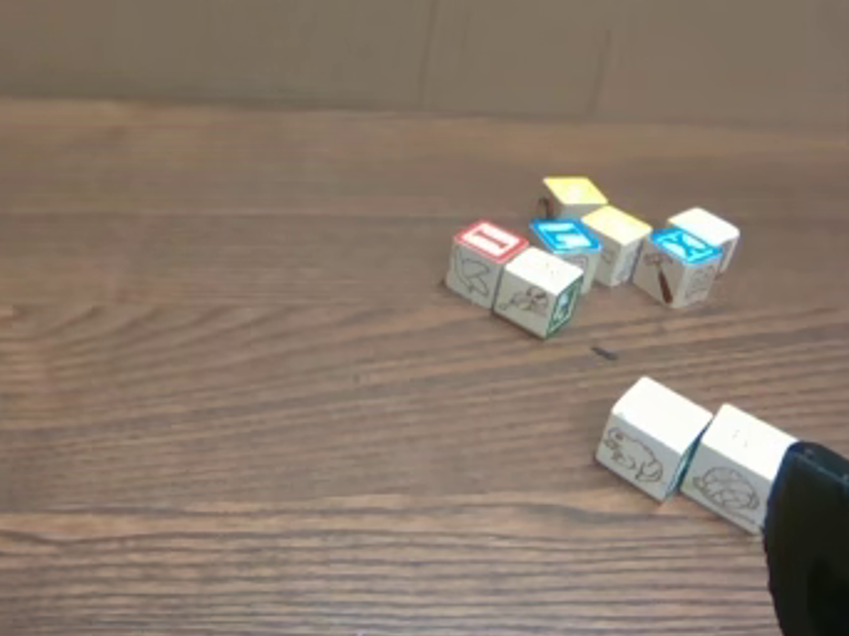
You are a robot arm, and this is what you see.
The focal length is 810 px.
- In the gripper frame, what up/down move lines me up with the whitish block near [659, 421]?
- 5.7 in down
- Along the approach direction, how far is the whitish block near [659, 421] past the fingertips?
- 6.9 in
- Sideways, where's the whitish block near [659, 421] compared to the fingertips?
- 5.0 in right
